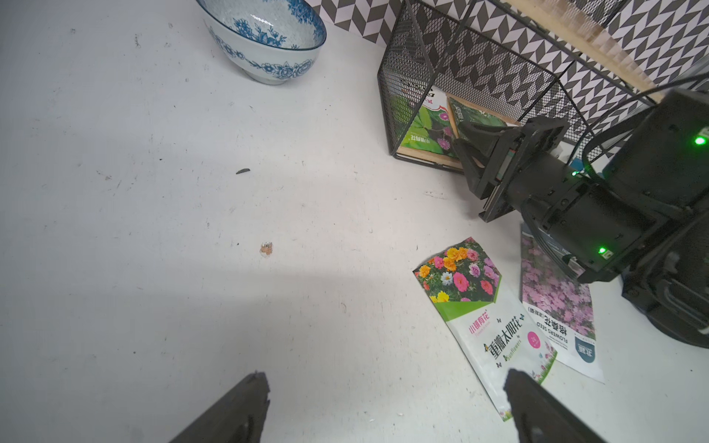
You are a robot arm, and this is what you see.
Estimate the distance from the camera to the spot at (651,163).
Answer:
about 6.8 inches
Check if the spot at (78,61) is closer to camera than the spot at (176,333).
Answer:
nope
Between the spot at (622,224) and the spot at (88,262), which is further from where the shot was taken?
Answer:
the spot at (622,224)
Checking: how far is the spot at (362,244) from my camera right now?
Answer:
about 9.5 inches
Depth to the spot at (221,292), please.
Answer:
about 7.0 inches
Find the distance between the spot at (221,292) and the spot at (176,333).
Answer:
about 1.3 inches
